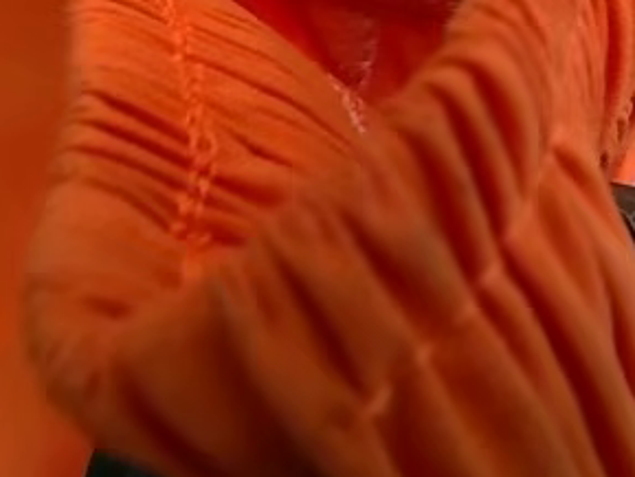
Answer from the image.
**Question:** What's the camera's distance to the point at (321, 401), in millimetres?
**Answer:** ~72mm

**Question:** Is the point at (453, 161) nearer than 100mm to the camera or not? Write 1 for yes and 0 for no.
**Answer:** 1

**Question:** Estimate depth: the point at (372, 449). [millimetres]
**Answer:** ~72mm

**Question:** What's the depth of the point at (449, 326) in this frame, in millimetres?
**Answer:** ~71mm

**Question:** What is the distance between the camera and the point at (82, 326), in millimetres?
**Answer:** ~83mm

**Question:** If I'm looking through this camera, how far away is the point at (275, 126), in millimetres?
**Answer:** ~74mm

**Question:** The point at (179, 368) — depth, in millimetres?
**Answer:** ~74mm

